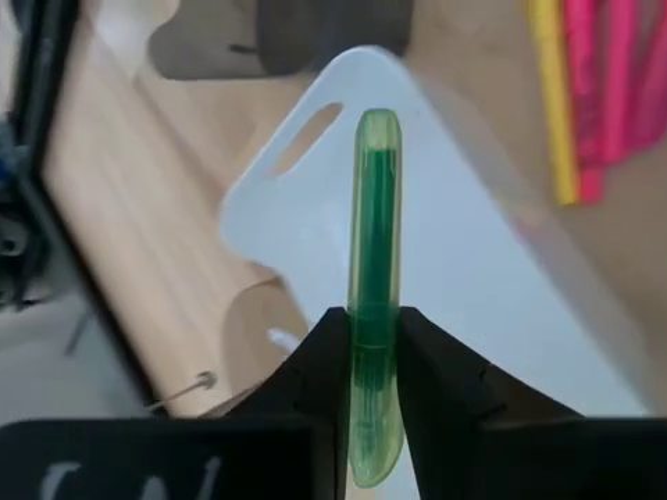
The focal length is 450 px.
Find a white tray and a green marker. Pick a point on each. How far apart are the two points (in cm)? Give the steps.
White tray: pixel (470, 278), depth: about 24.9 cm
Green marker: pixel (375, 238), depth: about 9.7 cm
Offset in the image plane: about 6.8 cm
Depth offset = 24.9 - 9.7 = 15.2 cm
Total distance = sqrt(offset in the image plane^2 + depth offset^2) = sqrt(6.8^2 + 15.2^2) = 16.7 cm
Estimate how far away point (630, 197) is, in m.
0.200
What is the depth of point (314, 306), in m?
0.263
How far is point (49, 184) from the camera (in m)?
0.595
